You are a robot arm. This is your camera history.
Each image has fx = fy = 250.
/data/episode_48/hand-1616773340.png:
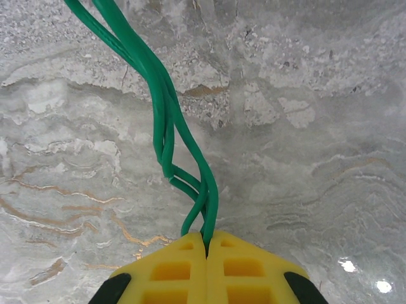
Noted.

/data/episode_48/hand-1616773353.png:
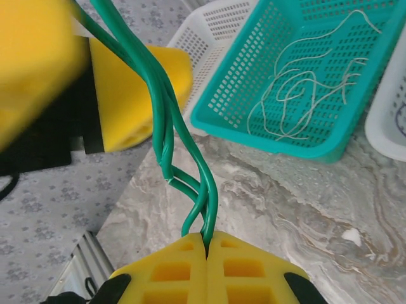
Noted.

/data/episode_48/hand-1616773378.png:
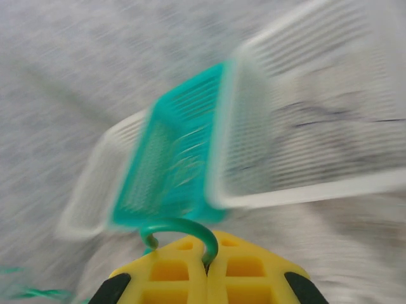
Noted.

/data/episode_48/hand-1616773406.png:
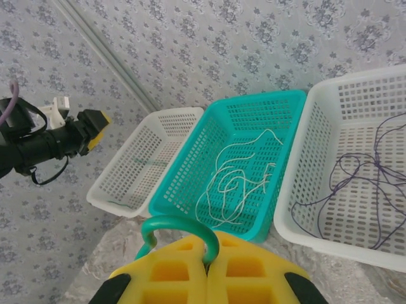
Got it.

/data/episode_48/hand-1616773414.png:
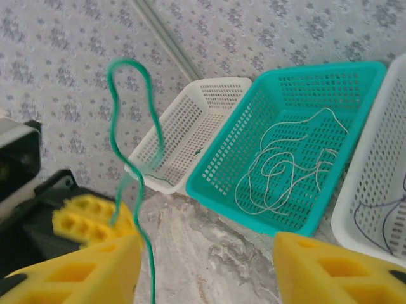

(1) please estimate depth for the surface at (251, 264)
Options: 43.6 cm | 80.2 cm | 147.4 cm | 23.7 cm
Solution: 43.6 cm
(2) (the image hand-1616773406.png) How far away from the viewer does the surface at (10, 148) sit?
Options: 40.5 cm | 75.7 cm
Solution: 40.5 cm
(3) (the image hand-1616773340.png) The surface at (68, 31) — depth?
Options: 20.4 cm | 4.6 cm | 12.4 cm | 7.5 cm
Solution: 12.4 cm
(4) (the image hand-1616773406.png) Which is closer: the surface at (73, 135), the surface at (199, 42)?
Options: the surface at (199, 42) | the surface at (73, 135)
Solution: the surface at (73, 135)
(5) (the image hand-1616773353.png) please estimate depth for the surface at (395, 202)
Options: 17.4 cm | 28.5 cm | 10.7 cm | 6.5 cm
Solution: 28.5 cm
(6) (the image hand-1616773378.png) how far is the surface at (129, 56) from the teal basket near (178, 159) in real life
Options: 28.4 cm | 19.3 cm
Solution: 28.4 cm
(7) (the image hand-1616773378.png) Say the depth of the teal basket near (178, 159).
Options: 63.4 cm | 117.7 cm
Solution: 63.4 cm
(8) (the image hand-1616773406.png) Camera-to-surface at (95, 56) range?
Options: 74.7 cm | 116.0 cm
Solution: 74.7 cm
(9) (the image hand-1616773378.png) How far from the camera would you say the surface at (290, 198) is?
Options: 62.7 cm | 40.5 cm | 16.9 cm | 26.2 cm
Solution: 26.2 cm
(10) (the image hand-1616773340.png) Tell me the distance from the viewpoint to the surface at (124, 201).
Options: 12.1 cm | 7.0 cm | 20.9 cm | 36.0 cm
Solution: 12.1 cm
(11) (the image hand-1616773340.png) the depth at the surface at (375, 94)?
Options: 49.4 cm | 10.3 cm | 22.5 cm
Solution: 10.3 cm
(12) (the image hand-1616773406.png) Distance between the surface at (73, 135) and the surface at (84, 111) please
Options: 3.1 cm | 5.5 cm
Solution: 5.5 cm
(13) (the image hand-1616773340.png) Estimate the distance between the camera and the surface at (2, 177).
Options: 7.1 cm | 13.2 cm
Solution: 13.2 cm
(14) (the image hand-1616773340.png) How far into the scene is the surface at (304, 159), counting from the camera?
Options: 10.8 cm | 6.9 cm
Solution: 10.8 cm
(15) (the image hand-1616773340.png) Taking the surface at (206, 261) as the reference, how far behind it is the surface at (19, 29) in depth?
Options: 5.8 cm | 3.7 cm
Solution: 5.8 cm
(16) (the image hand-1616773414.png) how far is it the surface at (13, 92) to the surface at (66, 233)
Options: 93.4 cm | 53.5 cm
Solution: 53.5 cm
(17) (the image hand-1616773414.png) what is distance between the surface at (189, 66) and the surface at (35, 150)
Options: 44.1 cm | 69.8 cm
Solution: 69.8 cm
